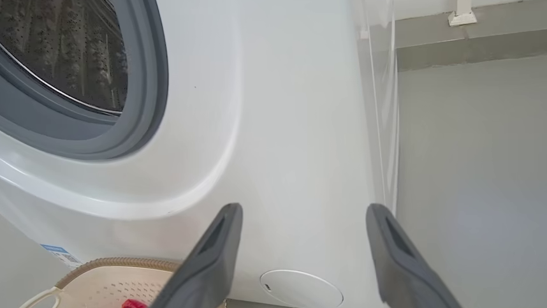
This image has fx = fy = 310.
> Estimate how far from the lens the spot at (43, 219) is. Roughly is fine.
45 centimeters
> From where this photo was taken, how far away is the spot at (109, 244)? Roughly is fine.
45 centimeters
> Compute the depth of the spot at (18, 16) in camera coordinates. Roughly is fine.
48 centimeters
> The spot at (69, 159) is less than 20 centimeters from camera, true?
no
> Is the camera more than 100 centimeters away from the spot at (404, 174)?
no
